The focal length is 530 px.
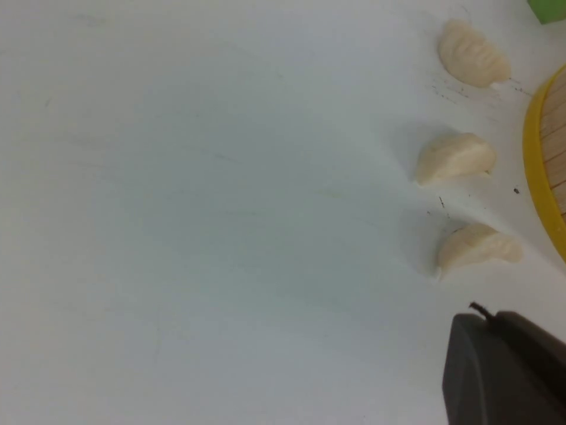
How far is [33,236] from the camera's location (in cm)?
24.8

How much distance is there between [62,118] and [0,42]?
0.173 ft

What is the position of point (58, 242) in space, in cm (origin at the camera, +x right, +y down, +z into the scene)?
(-10.6, 1.4, 25.0)

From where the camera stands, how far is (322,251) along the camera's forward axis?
0.966 feet

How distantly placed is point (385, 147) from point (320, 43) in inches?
3.21

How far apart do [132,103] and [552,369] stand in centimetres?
25.0

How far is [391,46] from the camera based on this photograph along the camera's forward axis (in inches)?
14.63

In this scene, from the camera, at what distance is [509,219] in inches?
13.74

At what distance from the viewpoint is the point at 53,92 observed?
27.7cm

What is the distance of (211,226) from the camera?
278mm

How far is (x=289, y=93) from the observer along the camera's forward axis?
328 millimetres

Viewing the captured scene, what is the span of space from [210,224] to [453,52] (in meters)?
0.229

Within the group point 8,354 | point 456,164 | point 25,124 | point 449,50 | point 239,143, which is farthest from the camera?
point 449,50

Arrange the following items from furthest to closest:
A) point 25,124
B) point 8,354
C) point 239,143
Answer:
point 239,143
point 25,124
point 8,354

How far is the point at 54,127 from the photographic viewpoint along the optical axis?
271mm

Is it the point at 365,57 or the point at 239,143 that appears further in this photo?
the point at 365,57

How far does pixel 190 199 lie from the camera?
0.280m

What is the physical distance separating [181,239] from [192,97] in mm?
86

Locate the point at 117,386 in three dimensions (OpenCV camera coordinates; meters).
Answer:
(-0.073, 0.077, 0.236)

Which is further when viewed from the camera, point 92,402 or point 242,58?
point 242,58

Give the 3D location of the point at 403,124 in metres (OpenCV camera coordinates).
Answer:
(0.079, -0.057, 0.349)

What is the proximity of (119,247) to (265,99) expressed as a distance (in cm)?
12.5
